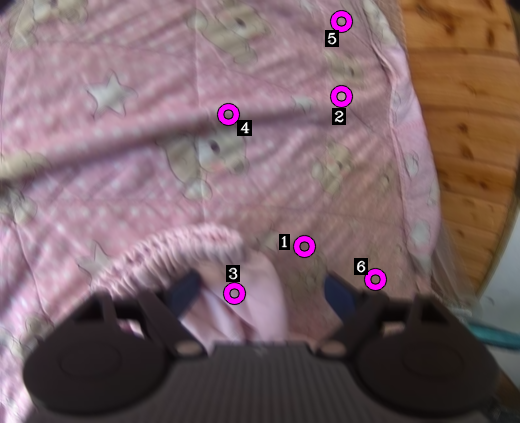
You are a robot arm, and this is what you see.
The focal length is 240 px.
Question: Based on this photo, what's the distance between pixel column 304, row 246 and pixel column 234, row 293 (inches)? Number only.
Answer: 4.0

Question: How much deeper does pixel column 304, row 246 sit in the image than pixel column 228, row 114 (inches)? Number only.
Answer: 3.4

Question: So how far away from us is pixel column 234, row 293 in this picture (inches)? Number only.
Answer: 5.8

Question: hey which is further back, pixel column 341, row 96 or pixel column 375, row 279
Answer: pixel column 375, row 279

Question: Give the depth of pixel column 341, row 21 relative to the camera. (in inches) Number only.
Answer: 7.3

